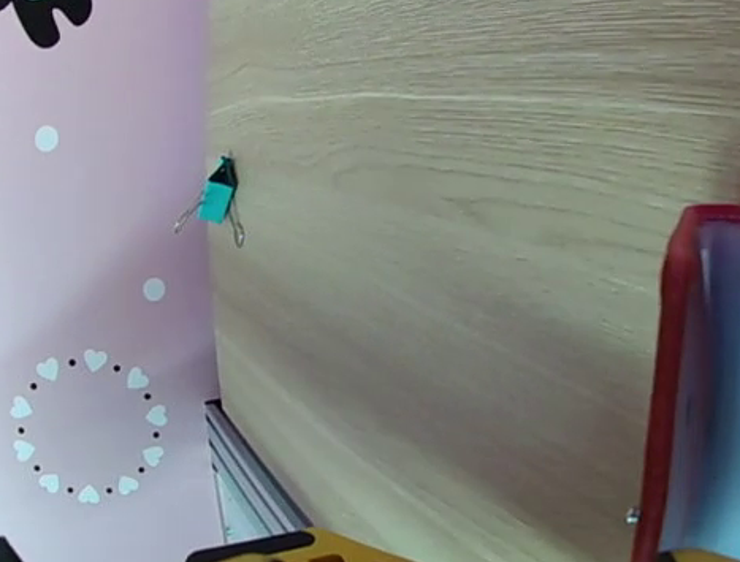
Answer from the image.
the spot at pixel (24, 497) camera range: 58.1 centimetres
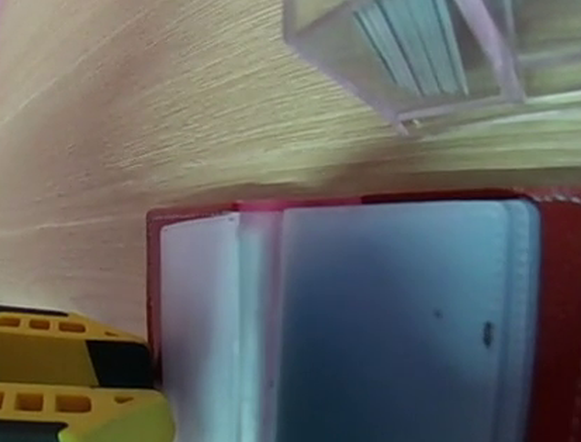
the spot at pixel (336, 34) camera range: 8.1 centimetres
